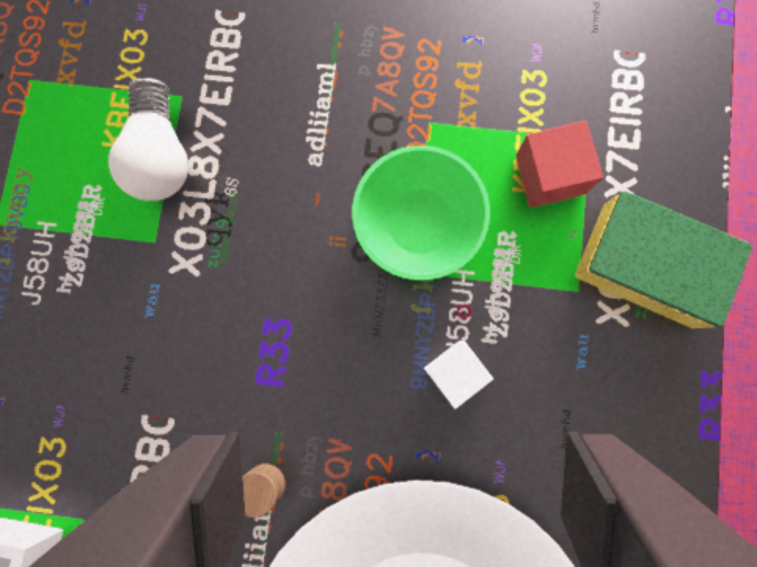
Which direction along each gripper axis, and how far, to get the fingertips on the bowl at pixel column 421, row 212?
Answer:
1.3 centimetres right, 0.0 centimetres up and 30.4 centimetres forward to reach the bowl at pixel column 421, row 212.
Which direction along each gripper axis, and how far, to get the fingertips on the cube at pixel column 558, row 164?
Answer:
9.9 centimetres right, 3.5 centimetres up and 27.8 centimetres forward to reach the cube at pixel column 558, row 164.
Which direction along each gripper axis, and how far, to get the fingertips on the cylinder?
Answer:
8.6 centimetres left, 15.8 centimetres down and 21.9 centimetres forward to reach the cylinder.
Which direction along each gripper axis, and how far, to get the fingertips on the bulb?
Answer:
16.2 centimetres left, 4.7 centimetres up and 28.0 centimetres forward to reach the bulb.
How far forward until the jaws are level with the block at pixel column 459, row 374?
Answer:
Still 23.9 centimetres.
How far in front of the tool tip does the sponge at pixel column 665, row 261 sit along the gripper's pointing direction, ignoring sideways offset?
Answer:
The sponge at pixel column 665, row 261: 25.8 centimetres.
